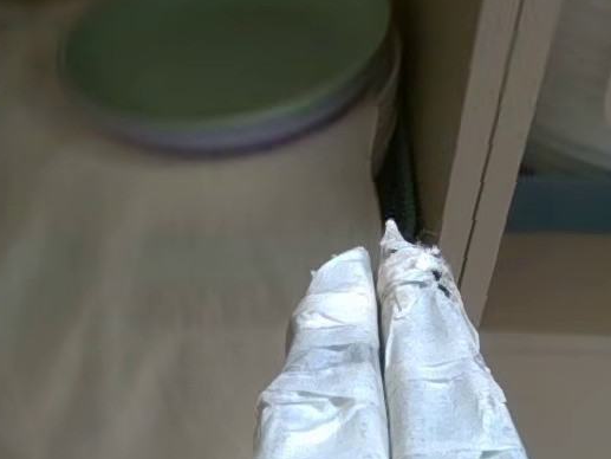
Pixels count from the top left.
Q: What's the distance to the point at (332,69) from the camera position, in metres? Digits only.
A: 0.421
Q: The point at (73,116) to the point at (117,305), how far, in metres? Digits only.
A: 0.108
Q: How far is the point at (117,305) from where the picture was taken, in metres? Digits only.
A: 0.389
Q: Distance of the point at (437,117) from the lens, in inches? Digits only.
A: 14.3
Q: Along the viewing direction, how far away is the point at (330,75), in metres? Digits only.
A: 0.418
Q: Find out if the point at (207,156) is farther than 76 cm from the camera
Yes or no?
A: No
